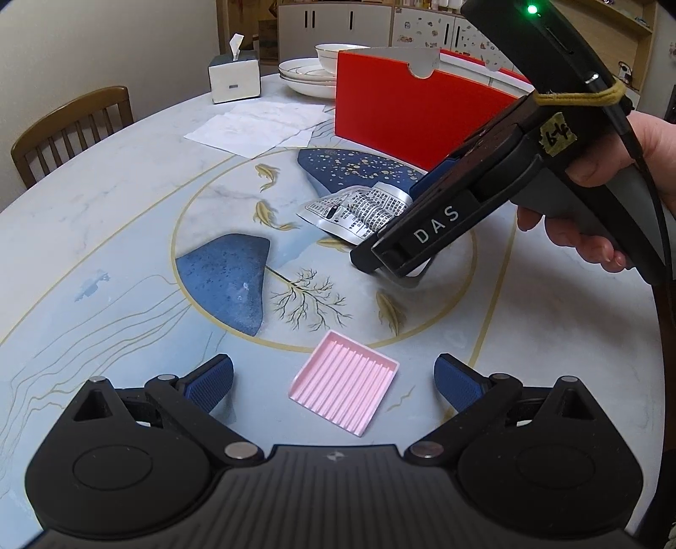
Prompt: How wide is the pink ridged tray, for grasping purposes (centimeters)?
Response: 4.3 cm

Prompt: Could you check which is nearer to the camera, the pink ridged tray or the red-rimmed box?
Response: the pink ridged tray

